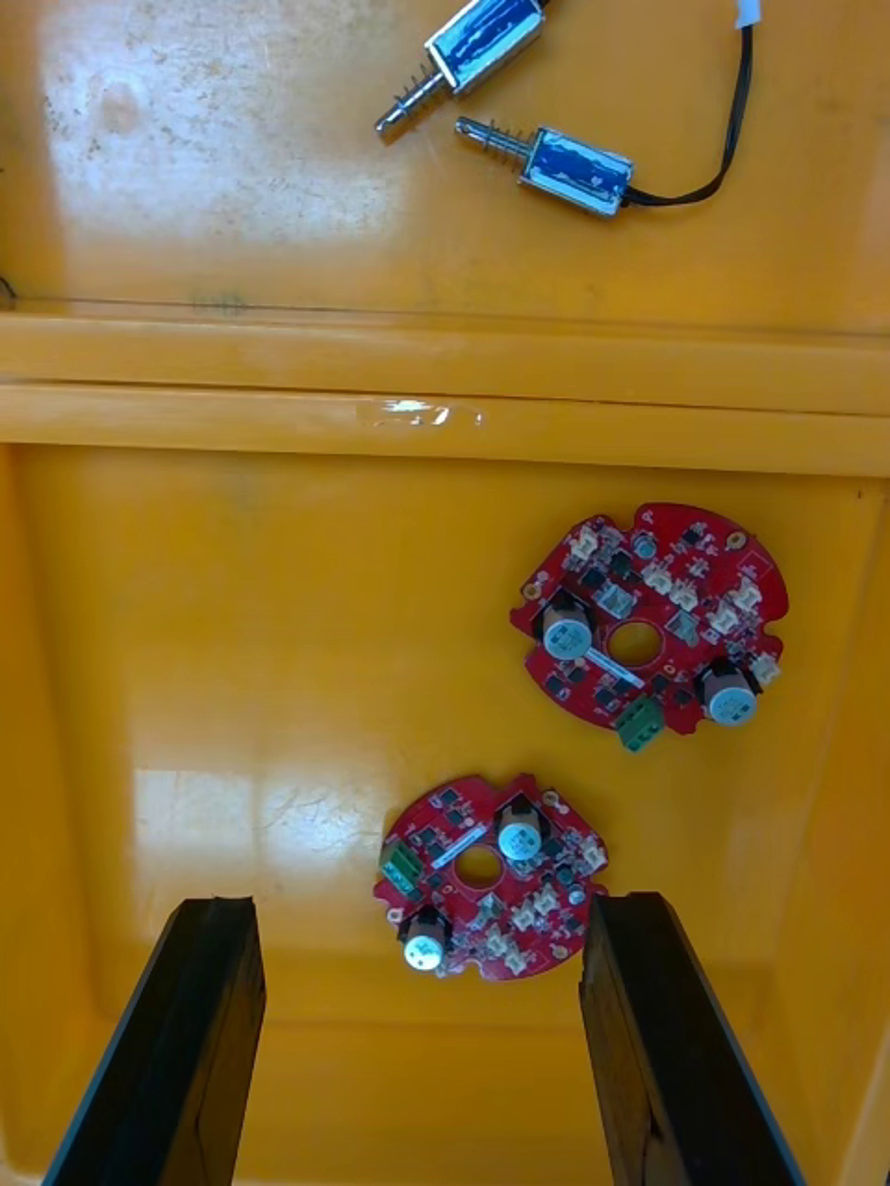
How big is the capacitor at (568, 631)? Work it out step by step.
True span ≈ 1.8 cm
Edge pixels: (568, 606), (568, 660)
Apparent span = 660 − 606 = 54 px
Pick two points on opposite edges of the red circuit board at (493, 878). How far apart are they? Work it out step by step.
True span ≈ 9.0 cm
Edge pixels: (420, 799), (567, 957)
Apparent span = √((567 − 420)² + (957 − 799)²) = 216 px
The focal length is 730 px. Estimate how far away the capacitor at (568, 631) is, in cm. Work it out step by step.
Depth = focal length × true span / apparent span = 730 × 1.8 / 54 = 24.3 cm
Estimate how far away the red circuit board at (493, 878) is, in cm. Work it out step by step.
Depth = focal length × true span / apparent span = 730 × 9.0 / 216 = 30.4 cm
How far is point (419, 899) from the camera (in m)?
0.296
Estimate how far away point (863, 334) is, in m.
0.233
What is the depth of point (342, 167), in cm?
22.0
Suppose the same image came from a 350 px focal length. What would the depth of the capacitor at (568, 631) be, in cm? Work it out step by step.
Depth = focal length × true span / apparent span = 350 × 1.8 / 54 = 11.7 cm
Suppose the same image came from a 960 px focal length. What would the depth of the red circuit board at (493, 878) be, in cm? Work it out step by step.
Depth = focal length × true span / apparent span = 960 × 9.0 / 216 = 40.0 cm
